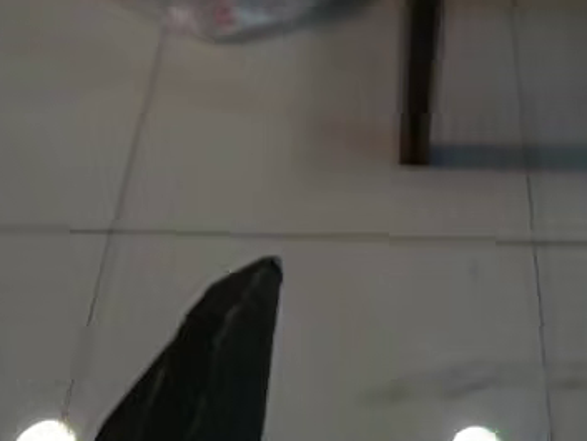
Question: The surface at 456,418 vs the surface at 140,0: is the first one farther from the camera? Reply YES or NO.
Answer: NO

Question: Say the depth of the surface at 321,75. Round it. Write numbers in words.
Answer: One hundred one centimetres

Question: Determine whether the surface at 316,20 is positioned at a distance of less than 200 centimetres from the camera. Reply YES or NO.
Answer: YES

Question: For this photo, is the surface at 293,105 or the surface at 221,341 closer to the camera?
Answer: The surface at 221,341

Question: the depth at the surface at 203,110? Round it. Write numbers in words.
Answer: One hundred centimetres

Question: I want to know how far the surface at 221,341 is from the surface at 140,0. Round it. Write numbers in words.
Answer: One hundred ten centimetres

